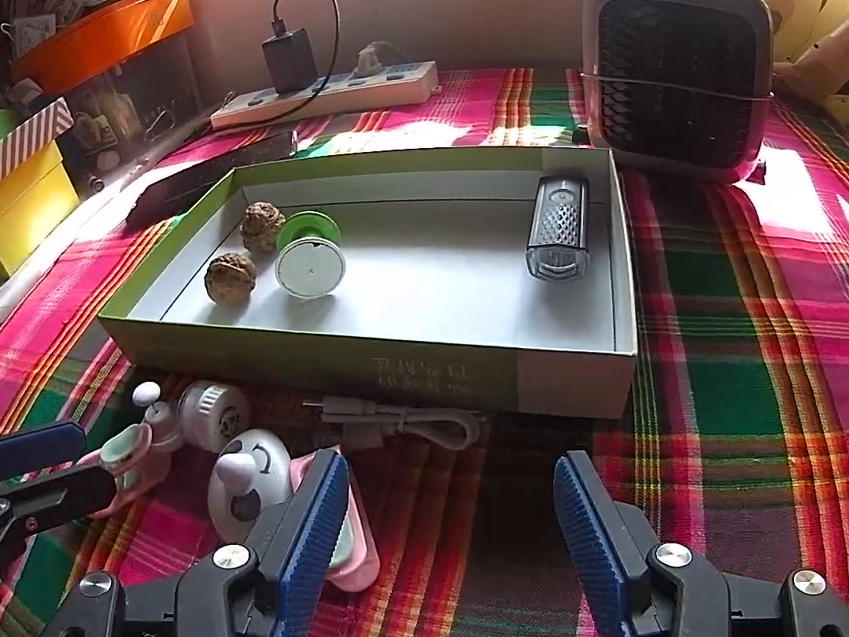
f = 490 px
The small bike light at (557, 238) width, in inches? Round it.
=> 1 inch
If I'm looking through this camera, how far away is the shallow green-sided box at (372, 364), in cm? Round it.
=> 17 centimetres
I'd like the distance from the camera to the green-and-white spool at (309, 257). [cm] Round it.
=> 22 centimetres
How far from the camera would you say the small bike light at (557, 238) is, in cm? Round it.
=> 20 centimetres
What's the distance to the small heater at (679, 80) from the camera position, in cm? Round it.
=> 22 centimetres
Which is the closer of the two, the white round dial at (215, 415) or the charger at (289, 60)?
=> the white round dial
